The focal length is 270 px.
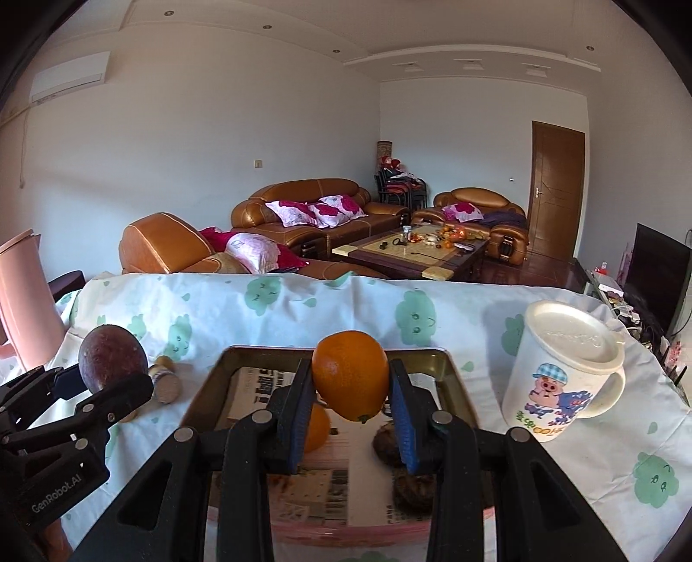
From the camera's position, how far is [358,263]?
1.599 m

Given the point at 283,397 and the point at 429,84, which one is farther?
the point at 429,84

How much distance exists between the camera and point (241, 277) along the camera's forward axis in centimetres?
32.7

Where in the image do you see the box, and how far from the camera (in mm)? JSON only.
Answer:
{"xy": [461, 391], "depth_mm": 178}

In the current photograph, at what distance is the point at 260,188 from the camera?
8.674ft

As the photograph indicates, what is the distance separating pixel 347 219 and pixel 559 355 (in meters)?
2.807

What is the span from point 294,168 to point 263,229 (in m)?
1.216

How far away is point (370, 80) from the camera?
11.120 ft

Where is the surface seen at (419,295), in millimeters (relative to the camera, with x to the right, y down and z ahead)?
(77, -2, 284)

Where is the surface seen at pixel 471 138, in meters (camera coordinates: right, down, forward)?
(1.886, -2.471, 3.251)

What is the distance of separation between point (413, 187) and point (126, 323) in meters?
4.032

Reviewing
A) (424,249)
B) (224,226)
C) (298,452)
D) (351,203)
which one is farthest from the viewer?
(351,203)

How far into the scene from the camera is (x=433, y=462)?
6.1 cm

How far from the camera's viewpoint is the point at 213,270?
1035 mm

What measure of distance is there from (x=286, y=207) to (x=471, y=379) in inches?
95.00

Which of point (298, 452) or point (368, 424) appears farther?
point (368, 424)

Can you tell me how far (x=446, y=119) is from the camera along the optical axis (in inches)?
130.85

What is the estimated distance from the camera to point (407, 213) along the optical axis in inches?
137.56
